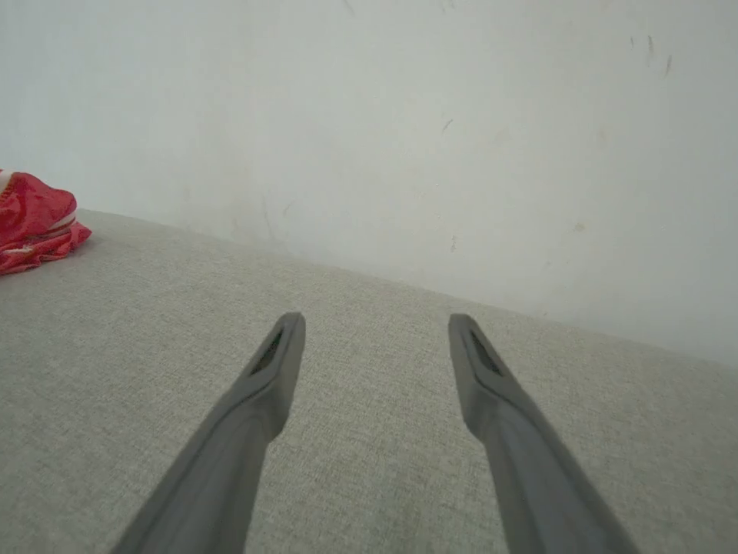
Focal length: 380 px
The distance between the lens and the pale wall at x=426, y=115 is 0.388 m.
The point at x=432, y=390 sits 0.205 m from the camera.
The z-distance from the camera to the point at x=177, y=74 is 0.484 m.
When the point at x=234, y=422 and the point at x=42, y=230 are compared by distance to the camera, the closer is the point at x=234, y=422.
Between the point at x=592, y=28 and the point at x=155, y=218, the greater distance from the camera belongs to the point at x=155, y=218.
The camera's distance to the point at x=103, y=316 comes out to 0.243 m.
